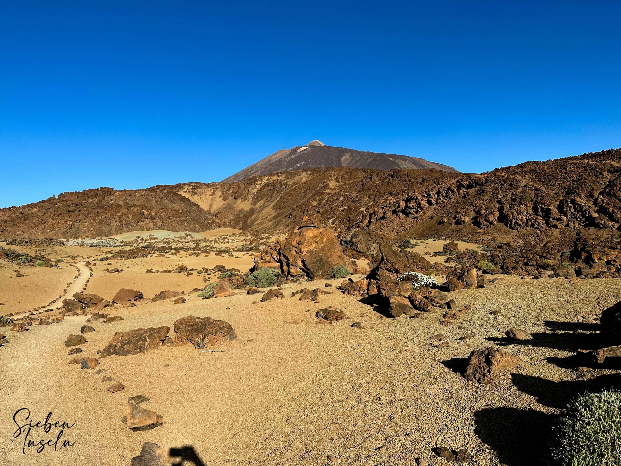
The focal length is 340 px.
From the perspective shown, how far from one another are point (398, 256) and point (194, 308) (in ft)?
30.3

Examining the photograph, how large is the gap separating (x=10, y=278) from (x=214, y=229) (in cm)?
4344

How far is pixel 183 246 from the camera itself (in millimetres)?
40500

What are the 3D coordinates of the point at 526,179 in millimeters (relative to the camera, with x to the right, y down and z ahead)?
(24858, -6155, 38750)

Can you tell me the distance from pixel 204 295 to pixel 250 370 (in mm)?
8850

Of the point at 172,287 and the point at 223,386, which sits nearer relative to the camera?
the point at 223,386

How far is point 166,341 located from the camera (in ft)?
31.3

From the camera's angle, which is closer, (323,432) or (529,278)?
(323,432)

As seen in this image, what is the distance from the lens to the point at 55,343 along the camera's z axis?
996 centimetres

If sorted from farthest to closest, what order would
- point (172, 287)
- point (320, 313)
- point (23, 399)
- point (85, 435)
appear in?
1. point (172, 287)
2. point (320, 313)
3. point (23, 399)
4. point (85, 435)

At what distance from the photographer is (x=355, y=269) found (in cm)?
1811

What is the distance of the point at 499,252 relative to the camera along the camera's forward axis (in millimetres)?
25812

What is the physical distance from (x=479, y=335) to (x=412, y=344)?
1.60 meters

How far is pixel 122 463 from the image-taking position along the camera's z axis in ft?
15.9

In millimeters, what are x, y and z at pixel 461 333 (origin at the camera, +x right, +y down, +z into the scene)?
(3712, 2480, 8305)

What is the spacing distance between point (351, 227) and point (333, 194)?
46.7 ft

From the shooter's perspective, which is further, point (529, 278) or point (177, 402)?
point (529, 278)

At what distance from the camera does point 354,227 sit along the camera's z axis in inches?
1828

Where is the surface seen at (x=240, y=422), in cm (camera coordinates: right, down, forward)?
(-118, 320, 569)

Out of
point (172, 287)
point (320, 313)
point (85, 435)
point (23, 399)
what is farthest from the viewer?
point (172, 287)

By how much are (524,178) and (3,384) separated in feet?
150

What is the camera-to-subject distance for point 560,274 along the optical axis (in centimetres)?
1215

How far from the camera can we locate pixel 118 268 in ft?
85.0
